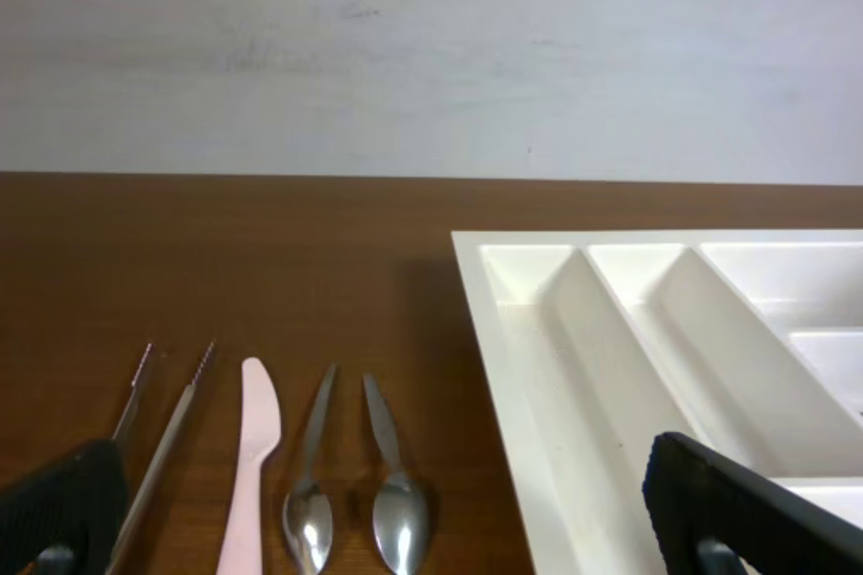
For an arm entering from the left edge of the camera's view, which of the spoon at (400,514) or the thin metal utensil at (174,424) is first in line?
the thin metal utensil
If you rotated the image a half turn, which side of the spoon at (400,514) would the thin metal utensil at (174,424) be on, right or left?
right
Suppose a robot must pull the tray at (731,337), not push it, so it lines up with the image centre. Which side of the tray at (731,337) should the gripper hold, right or left?
left
To blur out the part of the tray at (731,337) for privacy, which half of the image can stay sharp, left or right?
left
